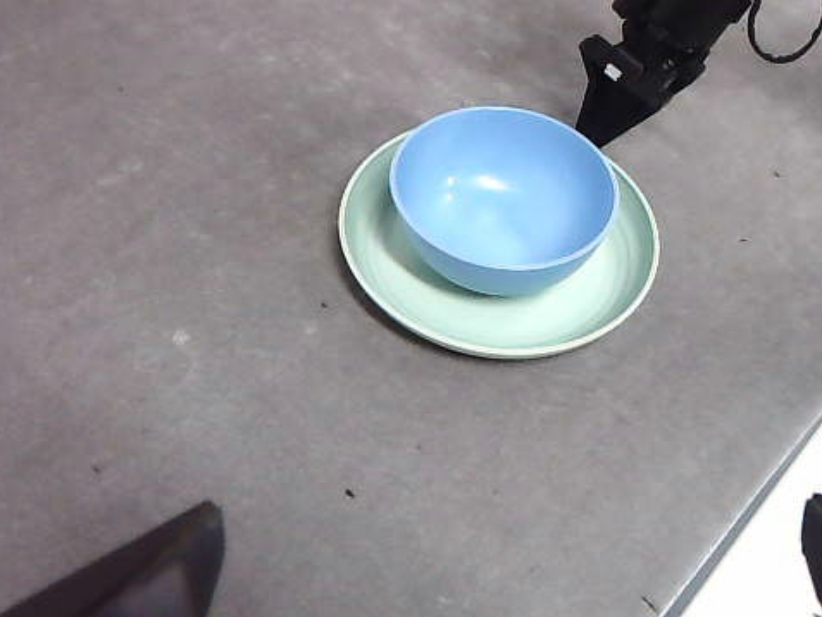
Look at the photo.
Question: Is the gripper currently to the right of the blue bowl at column 500, row 199, so that it must move left?
Answer: Yes.

Question: Should you shift left or right to be lined up with the green plate at column 616, row 271?
Answer: right

Question: Given the gripper's current pointing direction, how far ahead of the fingertips is the green plate at column 616, row 271 in mm?
Answer: 377

Question: What is the forward (approach-axis) distance from the jaw tips to the blue bowl at column 500, row 199 in mm?
Answer: 415

